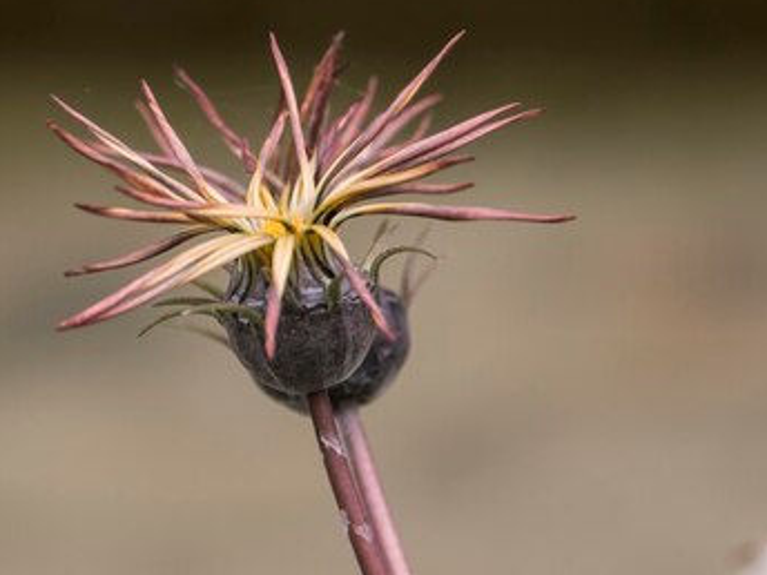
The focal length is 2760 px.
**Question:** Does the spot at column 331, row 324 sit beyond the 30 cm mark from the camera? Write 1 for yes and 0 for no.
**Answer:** 0

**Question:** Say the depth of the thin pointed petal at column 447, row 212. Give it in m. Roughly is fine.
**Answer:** The thin pointed petal at column 447, row 212 sits about 0.20 m away.

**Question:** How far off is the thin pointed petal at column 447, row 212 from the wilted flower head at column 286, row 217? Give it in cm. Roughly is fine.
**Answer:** It's about 2 cm.

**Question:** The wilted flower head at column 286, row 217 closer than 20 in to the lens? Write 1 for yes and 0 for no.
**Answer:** 1

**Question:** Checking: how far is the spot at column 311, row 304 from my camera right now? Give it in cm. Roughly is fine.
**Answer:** 21 cm, roughly.

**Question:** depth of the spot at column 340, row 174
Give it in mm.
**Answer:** The depth is 216 mm.

